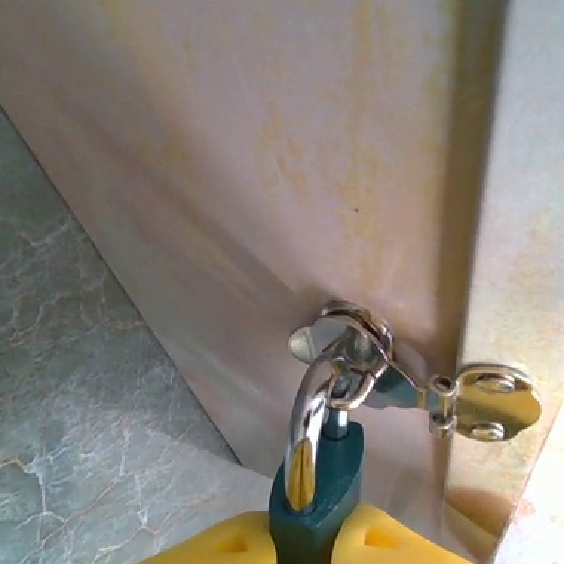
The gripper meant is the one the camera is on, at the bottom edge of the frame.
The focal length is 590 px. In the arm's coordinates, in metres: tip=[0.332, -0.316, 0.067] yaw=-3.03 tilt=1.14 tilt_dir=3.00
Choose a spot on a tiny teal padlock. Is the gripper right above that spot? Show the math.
Tiny teal padlock: pixel (321, 499)
Where the gripper would land: (46, 434)
Offset right in the picture ≈ -0.001 m
Offset up in the picture ≈ 0.016 m (measured parallel to the ground, though from here the point appears below the landing spot)
Picture right, in the arm's axes = (cos(yaw), sin(yaw)) = (cos(-3.03), sin(-3.03)) = (-0.994, -0.111)
Picture up, in the arm's axes = (-sin(yaw), cos(yaw)) = (0.111, -0.994)
Move = offset right × picture right + offset up × picture up = -0.001 × (-0.994, -0.111) + 0.016 × (0.111, -0.994) = (0.003, -0.016) m
Target = tip + move = (0.332, -0.316) + (0.003, -0.016) = (0.335, -0.332) m
Length of the move = √(0.003² + (-0.016)²) = 0.016 m
Lined up (within 0.02 m)? 0.016 < 0.02, so yes
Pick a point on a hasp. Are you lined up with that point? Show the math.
Hasp: pixel (480, 398)
Where the gripper would land: (46, 434)
Offset right in the picture ≈ 0.017 m
Offset up in the picture ≈ 0.025 m
Picture right, in the arm's axes = (cos(yaw), sin(yaw)) = (cos(-3.03), sin(-3.03)) = (-0.994, -0.111)
Picture up, in the arm's axes = (-sin(yaw), cos(yaw)) = (0.111, -0.994)
Move = offset right × picture right + offset up × picture up = 0.017 × (-0.994, -0.111) + 0.025 × (0.111, -0.994) = (-0.014, -0.027) m
Target = tip + move = (0.332, -0.316) + (-0.014, -0.027) = (0.318, -0.343) m
Length of the move = √((-0.014)² + (-0.027)²) = 0.030 m
Lined up (within 0.02 m)? 0.030 ≥ 0.02, so no
